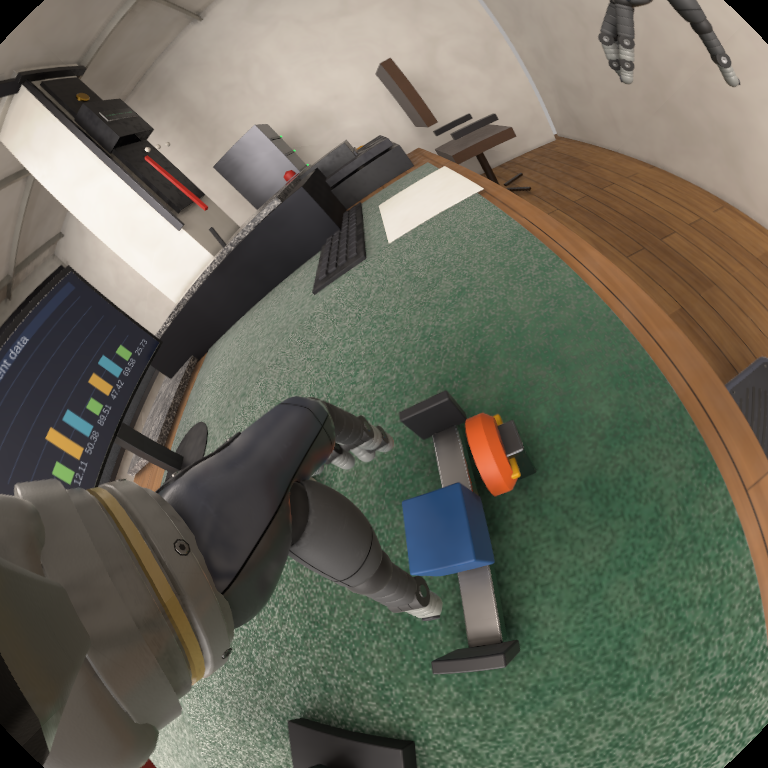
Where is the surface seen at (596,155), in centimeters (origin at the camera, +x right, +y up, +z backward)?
(174.6, 187.7, -161.1)

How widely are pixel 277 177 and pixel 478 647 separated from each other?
234.1cm

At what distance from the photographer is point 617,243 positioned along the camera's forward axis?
1157 millimetres

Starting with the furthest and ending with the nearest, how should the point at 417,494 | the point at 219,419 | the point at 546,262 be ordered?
1. the point at 219,419
2. the point at 546,262
3. the point at 417,494

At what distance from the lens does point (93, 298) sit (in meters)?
0.645

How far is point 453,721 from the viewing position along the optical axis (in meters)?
0.152

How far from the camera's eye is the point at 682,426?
18.5cm

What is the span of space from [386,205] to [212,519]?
1075 millimetres

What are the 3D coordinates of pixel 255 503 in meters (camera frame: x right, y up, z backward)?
(-0.034, -0.032, -0.073)

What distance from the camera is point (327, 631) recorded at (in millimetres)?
277

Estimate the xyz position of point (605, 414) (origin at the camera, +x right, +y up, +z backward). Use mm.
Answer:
(212, -29, -243)

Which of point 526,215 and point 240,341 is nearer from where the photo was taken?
point 526,215

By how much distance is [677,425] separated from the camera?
189 mm

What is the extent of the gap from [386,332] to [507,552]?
38.7cm

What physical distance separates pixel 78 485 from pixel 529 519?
905mm

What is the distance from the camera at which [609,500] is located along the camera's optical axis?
20.3cm

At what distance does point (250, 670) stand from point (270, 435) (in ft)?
1.546

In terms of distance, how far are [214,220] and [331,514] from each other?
199.3 cm

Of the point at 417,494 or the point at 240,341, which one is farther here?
the point at 240,341

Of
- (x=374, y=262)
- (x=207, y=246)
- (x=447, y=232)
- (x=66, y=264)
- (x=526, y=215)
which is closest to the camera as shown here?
(x=526, y=215)

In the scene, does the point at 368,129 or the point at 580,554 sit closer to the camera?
the point at 580,554

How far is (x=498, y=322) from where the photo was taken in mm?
385

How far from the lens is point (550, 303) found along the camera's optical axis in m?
0.348
